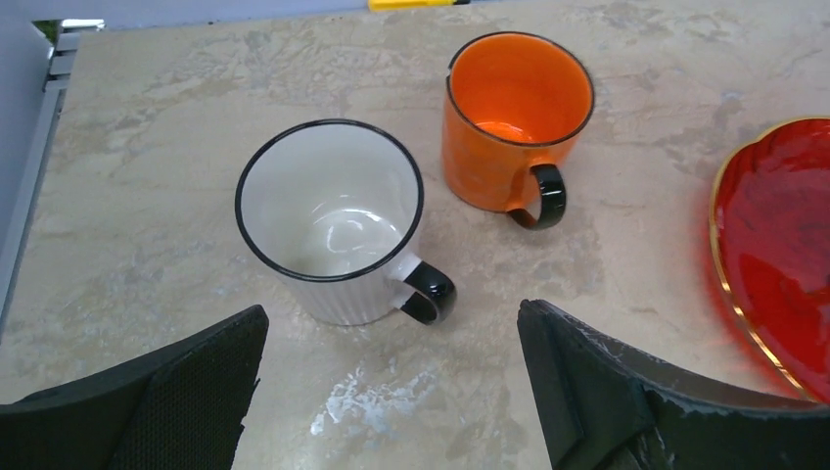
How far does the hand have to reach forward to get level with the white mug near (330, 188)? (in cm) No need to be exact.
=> Something like 12 cm.
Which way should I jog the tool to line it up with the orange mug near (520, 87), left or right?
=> Right, no doubt.
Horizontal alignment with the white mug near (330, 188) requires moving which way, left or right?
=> Going by the photo, left.
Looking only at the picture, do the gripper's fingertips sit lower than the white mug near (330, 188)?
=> Yes.
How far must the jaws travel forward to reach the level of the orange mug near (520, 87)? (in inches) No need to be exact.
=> Close to 8 in.
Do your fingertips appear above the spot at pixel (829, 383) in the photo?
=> Yes.
